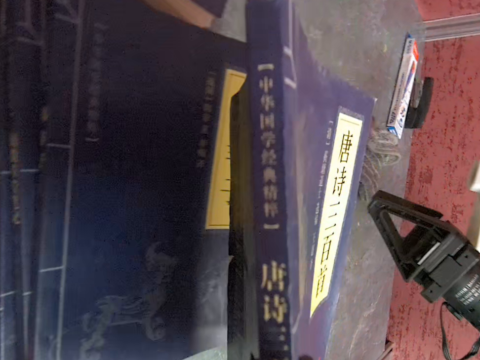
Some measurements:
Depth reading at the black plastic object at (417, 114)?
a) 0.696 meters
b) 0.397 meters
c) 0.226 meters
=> a
